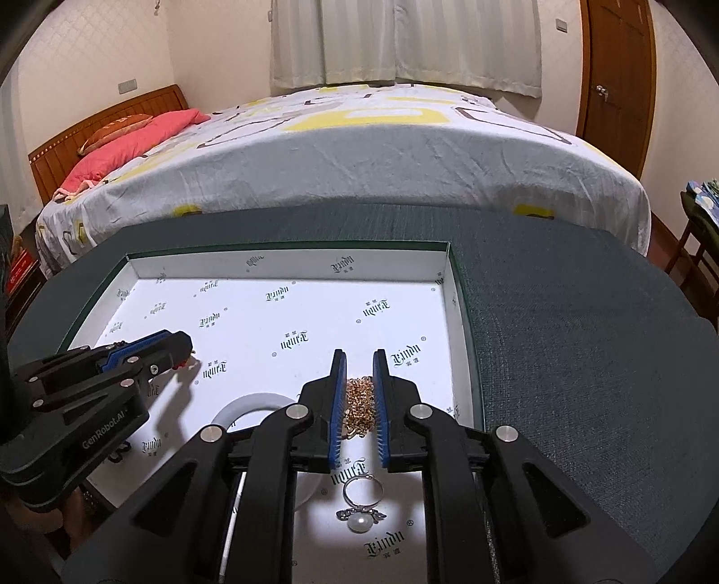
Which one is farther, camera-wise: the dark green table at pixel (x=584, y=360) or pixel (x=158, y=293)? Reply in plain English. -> Of the two, the dark green table at pixel (x=584, y=360) and pixel (x=158, y=293), the farther is pixel (x=158, y=293).
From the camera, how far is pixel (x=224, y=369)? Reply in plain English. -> Pixel (x=224, y=369) lies at roughly 16.1 cm from the camera.
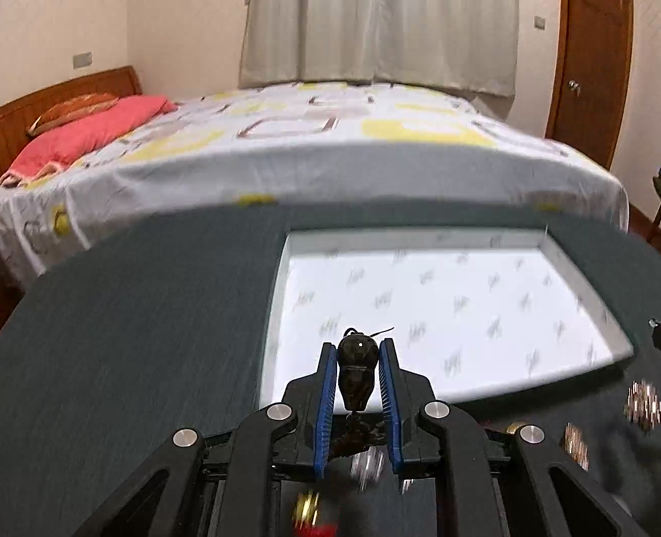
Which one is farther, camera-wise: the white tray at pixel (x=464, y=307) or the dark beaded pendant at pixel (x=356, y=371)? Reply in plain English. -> Of the two, the white tray at pixel (x=464, y=307) and the dark beaded pendant at pixel (x=356, y=371), the farther is the white tray.
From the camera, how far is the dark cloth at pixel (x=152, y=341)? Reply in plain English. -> The dark cloth at pixel (x=152, y=341) lies at roughly 26.2 cm from the camera.
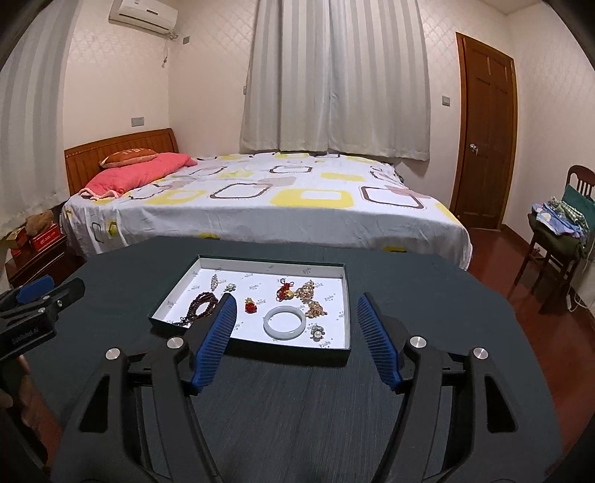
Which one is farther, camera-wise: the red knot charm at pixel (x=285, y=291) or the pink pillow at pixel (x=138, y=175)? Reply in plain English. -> Of the two, the red knot charm at pixel (x=285, y=291) and the pink pillow at pixel (x=138, y=175), the farther is the pink pillow.
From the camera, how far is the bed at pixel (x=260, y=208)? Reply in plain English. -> The bed at pixel (x=260, y=208) lies at roughly 66.9 cm from the camera.
